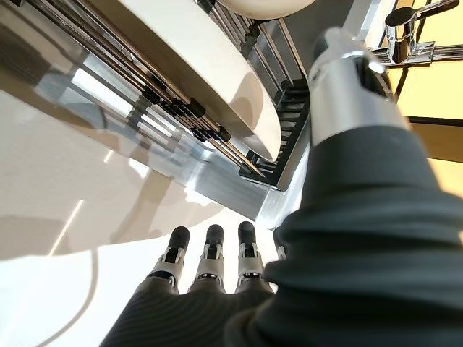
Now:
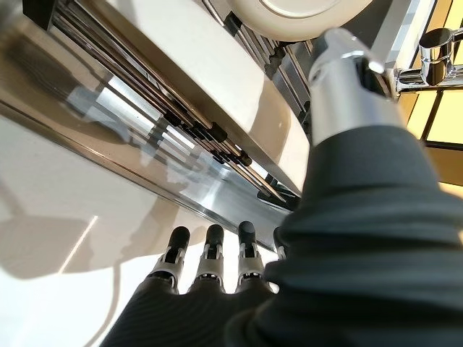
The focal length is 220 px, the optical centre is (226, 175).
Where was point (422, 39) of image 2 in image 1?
[387, 18]
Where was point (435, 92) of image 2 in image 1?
[400, 69]
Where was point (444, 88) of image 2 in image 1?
[409, 65]
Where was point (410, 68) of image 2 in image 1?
[378, 47]
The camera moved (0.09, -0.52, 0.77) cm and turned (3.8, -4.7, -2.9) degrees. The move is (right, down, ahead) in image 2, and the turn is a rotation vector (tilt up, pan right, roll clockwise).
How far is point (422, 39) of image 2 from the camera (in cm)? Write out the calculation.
In image 1: (387, 18)
Lens distortion: small
Corrected for the turn = (387, 18) rotated by (-3.8, 4.7, 2.9) degrees = (416, 38)
Disparity in x = 416 - 422 = -6 px, too small to triangulate
Estimated depth ~ 31.7 cm
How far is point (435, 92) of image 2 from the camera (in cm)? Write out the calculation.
In image 1: (400, 69)
Lens distortion: small
Corrected for the turn = (400, 69) rotated by (-3.8, 4.7, 2.9) degrees = (431, 89)
Disparity in x = 431 - 435 = -4 px, too small to triangulate
Estimated depth ~ 35.9 cm
